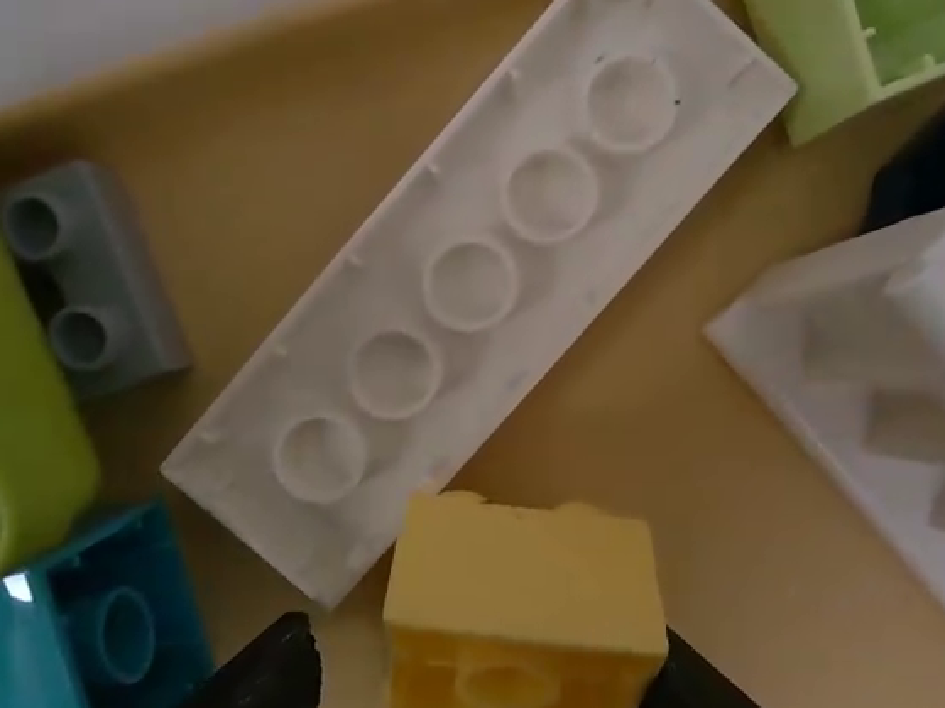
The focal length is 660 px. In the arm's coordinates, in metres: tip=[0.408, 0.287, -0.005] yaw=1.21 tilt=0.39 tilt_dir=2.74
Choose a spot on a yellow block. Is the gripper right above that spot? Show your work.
Yellow block: pixel (523, 615)
Going straight down, the gripper lands at: (467, 651)
Offset right in the picture ≈ 0.005 m
Offset up in the picture ≈ 0.014 m
Picture right, in the arm's axes = (cos(yaw), sin(yaw)) = (cos(1.21), sin(1.21)) = (0.353, 0.936)
Picture up, in the arm's axes = (-sin(yaw), cos(yaw)) = (-0.936, 0.353)
Move = offset right × picture right + offset up × picture up = 0.005 × (0.353, 0.936) + 0.014 × (-0.936, 0.353) = (-0.011, 0.010) m
Target = tip + move = (0.408, 0.287) + (-0.011, 0.010) = (0.397, 0.297) m
Length of the move = √((-0.011)² + 0.010²) = 0.015 m
Lined up (within 0.02 m)? 0.015 < 0.02, so yes
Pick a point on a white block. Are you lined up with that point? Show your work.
White block: pixel (624, 102)
Going straight down, the gripper lands at: (467, 651)
Offset right in the picture ≈ 0.022 m
Offset up in the picture ≈ 0.077 m
Picture right, in the arm's axes = (cos(yaw), sin(yaw)) = (cos(1.21), sin(1.21)) = (0.353, 0.936)
Picture up, in the arm's axes = (-sin(yaw), cos(yaw)) = (-0.936, 0.353)
Move = offset right × picture right + offset up × picture up = 0.022 × (0.353, 0.936) + 0.077 × (-0.936, 0.353) = (-0.064, 0.048) m
Target = tip + move = (0.408, 0.287) + (-0.064, 0.048) = (0.344, 0.335) m
Length of the move = √((-0.064)² + 0.048²) = 0.080 m
Lined up (within 0.02 m)? 0.080 ≥ 0.02, so no
